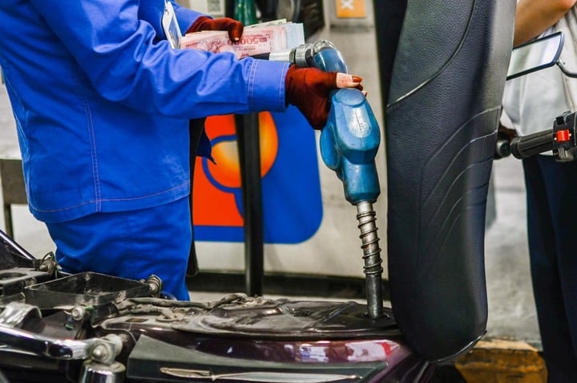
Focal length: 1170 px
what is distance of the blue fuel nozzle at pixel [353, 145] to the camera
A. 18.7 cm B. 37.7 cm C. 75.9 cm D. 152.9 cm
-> D
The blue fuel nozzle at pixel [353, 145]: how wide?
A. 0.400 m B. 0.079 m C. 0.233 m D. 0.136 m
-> B
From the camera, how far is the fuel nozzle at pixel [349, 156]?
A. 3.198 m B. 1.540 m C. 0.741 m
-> B
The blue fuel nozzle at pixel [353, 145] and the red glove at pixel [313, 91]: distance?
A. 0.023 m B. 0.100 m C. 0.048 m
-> B
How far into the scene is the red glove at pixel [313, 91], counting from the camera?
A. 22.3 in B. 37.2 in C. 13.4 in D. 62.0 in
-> D
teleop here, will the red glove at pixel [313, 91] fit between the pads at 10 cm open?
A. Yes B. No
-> A
